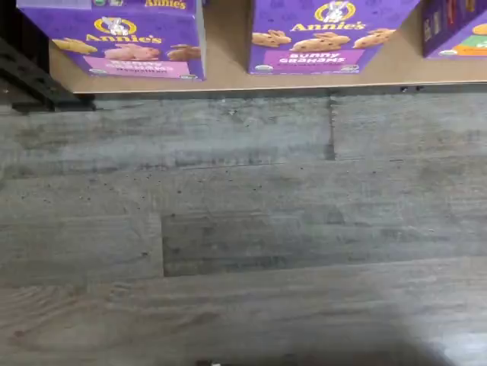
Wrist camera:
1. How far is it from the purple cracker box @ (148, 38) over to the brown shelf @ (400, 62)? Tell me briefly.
roughly 321 mm
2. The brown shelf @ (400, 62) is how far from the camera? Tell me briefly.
About 572 mm.
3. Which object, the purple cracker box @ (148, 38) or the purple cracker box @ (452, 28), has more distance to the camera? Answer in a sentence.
The purple cracker box @ (452, 28), it's more distant.
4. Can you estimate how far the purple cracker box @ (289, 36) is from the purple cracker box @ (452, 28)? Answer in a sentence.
It comes to 189 mm.
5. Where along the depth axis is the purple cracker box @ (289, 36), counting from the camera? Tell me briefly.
Around 443 mm.
